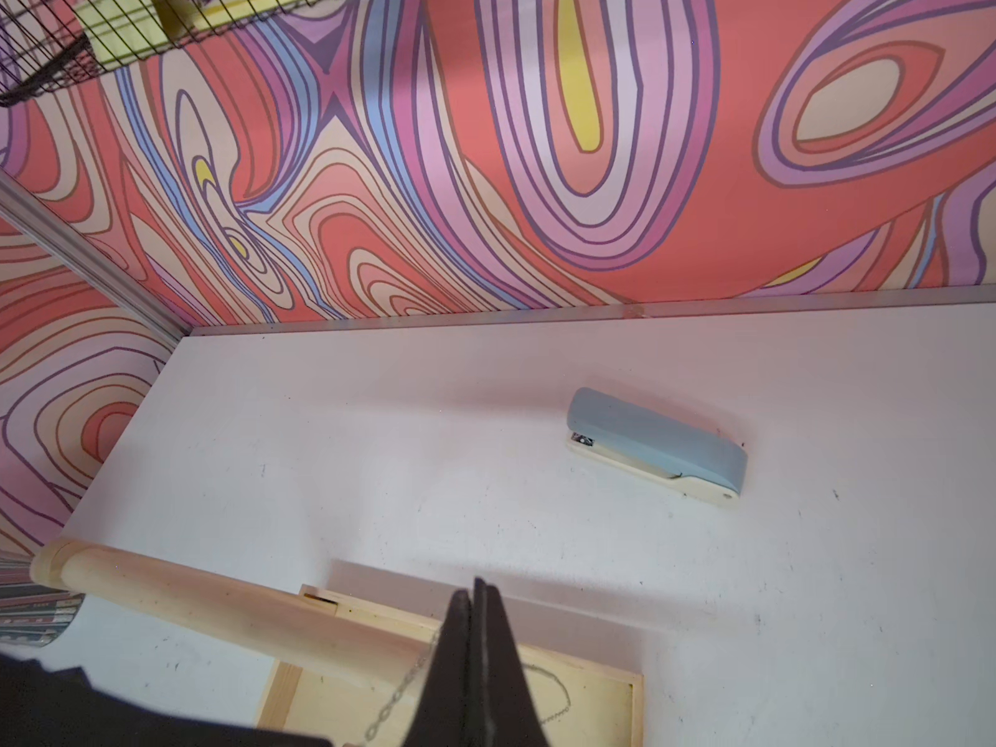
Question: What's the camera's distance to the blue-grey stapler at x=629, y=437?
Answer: About 36 cm.

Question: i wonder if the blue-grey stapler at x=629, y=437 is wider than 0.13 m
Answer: No

